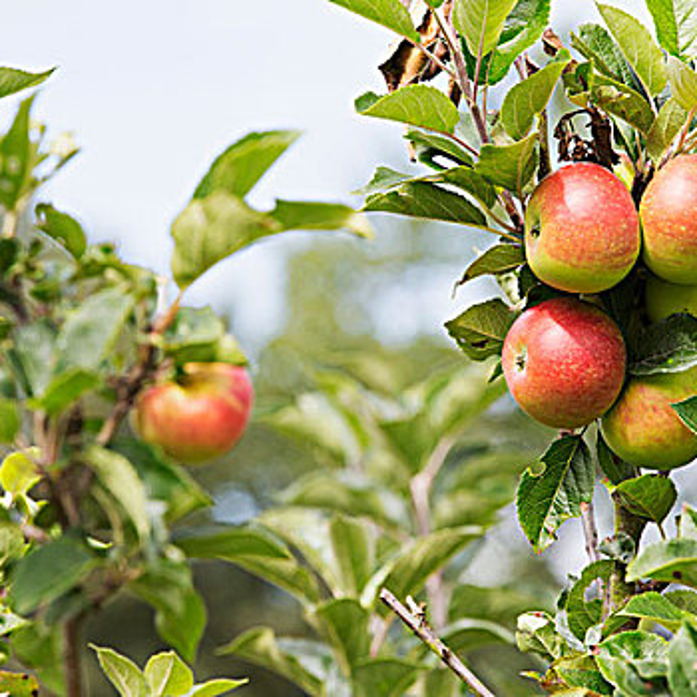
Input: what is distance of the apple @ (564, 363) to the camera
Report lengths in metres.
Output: 0.844
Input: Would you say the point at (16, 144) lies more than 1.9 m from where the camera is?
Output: no
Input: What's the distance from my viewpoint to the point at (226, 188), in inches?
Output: 31.2
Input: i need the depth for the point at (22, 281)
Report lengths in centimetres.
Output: 84.2
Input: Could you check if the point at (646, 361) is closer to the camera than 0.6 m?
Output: no
